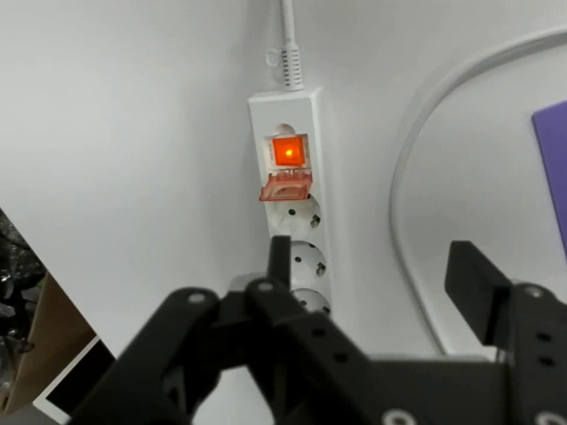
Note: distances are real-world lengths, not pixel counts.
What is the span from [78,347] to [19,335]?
162 millimetres

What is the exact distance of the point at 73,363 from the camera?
0.94 meters

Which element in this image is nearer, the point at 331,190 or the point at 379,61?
the point at 379,61

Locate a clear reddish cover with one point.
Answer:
(287,188)

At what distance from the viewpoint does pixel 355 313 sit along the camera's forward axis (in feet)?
1.30

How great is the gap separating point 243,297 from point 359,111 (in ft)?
0.76

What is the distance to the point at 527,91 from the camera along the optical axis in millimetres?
290

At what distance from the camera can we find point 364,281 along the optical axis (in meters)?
0.38

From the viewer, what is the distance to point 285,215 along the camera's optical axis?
1.061 feet

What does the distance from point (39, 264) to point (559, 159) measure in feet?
3.18

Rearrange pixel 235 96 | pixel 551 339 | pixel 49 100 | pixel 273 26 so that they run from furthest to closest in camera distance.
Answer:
1. pixel 49 100
2. pixel 235 96
3. pixel 273 26
4. pixel 551 339

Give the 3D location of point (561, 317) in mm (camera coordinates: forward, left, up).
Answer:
(115, -75, -28)

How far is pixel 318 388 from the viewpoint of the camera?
0.272 ft

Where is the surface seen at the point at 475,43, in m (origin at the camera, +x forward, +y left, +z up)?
(0.286, -0.128, 0.113)

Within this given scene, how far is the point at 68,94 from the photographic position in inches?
14.61

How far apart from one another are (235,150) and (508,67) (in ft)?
0.68

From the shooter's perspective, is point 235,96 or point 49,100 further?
point 49,100

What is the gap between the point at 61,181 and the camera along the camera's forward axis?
40.9 centimetres

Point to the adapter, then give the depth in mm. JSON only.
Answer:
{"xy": [279, 108], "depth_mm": 291}
